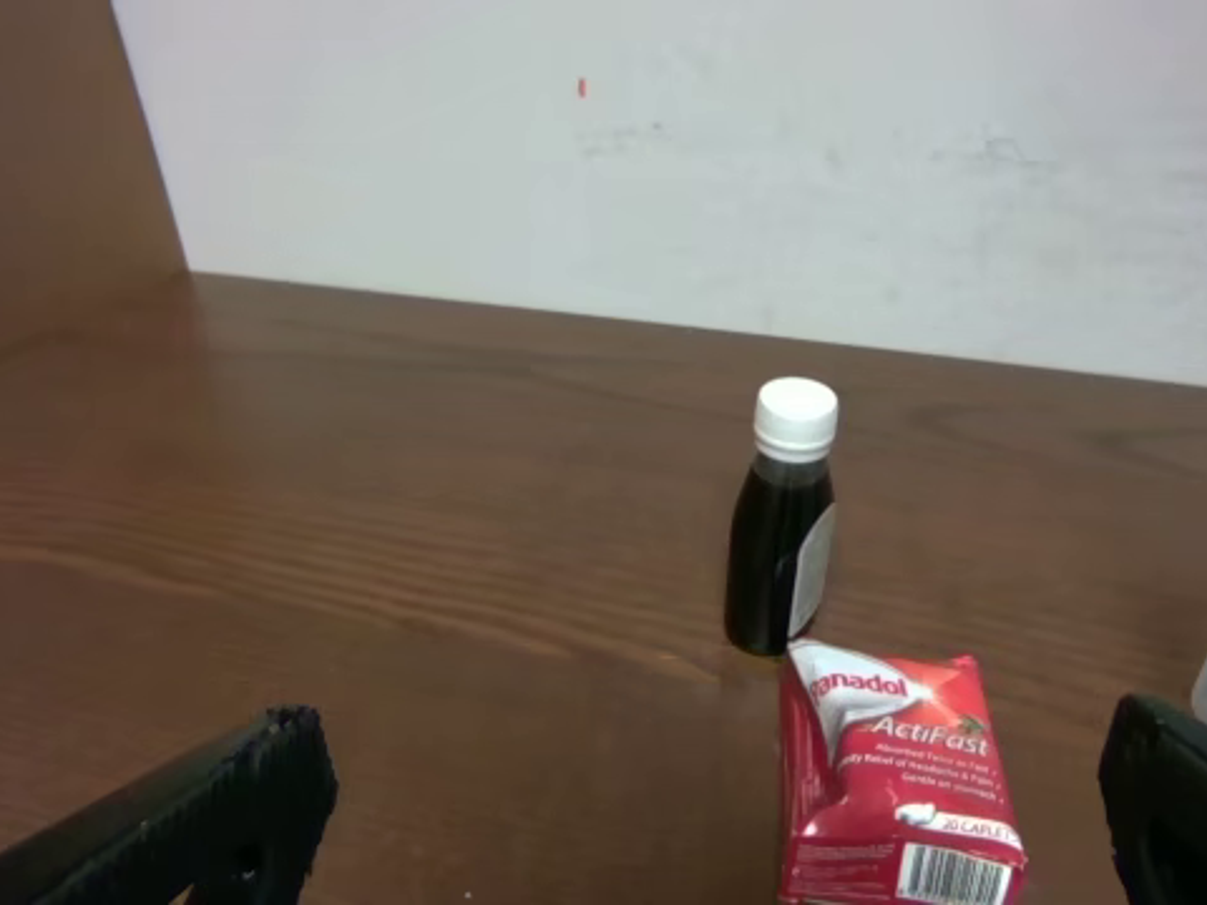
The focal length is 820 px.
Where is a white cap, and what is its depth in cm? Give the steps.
Pixel: (795, 418)
Edges: (795, 378), (795, 461)
Apparent size = 461 - 378 = 83 px
Actual size ≈ 3.1 cm
Depth = focal length * actual size / apparent size = 820 * 3.1 / 83 = 30.6 cm
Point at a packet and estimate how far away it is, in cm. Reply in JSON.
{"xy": [896, 795], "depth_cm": 24.0}
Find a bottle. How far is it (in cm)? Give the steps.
Pixel: (783, 519)
Edges: (734, 508), (833, 525)
Apparent size = sqrt((833 - 734)^2 + (525 - 508)^2) = 100 px
Actual size ≈ 3.9 cm
Depth = focal length * actual size / apparent size = 820 * 3.9 / 100 = 32.0 cm
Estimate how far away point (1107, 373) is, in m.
0.590
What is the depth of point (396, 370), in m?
0.551
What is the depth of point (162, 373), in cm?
53.8
